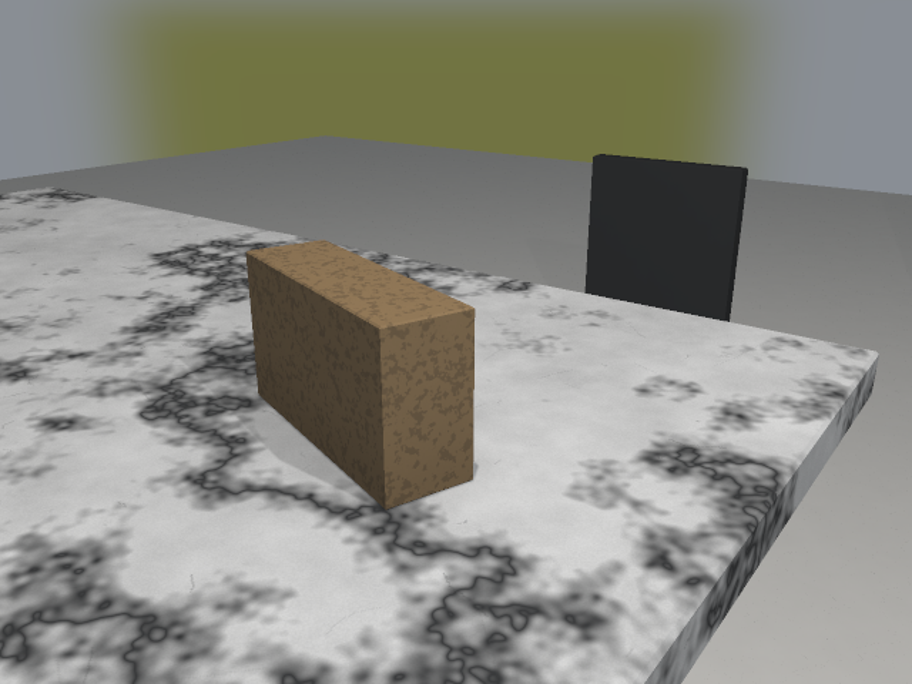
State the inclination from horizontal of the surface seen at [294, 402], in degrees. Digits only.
90
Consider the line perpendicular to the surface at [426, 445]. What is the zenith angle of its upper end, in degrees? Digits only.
90
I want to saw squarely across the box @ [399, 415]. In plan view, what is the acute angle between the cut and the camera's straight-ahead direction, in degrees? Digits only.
56
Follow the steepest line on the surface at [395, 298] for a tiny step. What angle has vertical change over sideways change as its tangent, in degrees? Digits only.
0
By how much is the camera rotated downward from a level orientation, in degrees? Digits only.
21
